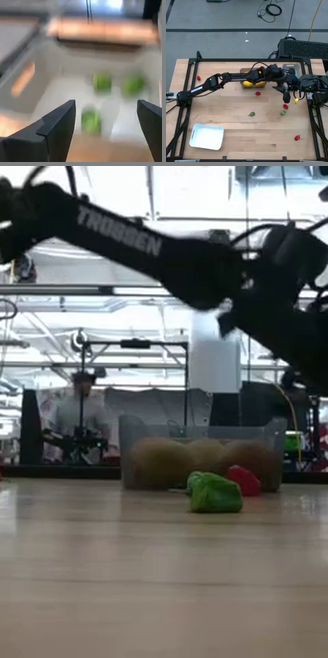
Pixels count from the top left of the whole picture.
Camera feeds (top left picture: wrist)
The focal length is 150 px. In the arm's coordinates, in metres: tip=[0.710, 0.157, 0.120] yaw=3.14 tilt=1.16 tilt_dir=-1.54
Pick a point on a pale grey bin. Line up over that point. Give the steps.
Pale grey bin: at (17, 83)
Going straight down, the gripper lands at: (110, 158)
Offset right in the picture ≈ -0.119 m
Offset up in the picture ≈ 0.076 m
Picture right, in the arm's axes = (cos(yaw), sin(yaw)) = (cos(3.14), sin(3.14)) = (-1.000, 0.002)
Picture up, in the arm's axes = (-sin(yaw), cos(yaw)) = (-0.002, -1.000)
Move = offset right × picture right + offset up × picture up = -0.119 × (-1.000, 0.002) + 0.076 × (-0.002, -1.000) = (0.119, -0.076) m
Goal = tip + move = (0.710, 0.157) + (0.119, -0.076) = (0.829, 0.081) m
Distance to move = √(0.119² + (-0.076)²) = 0.141 m
Already lined up (within 0.02 m)? 0.141 ≥ 0.02, so no
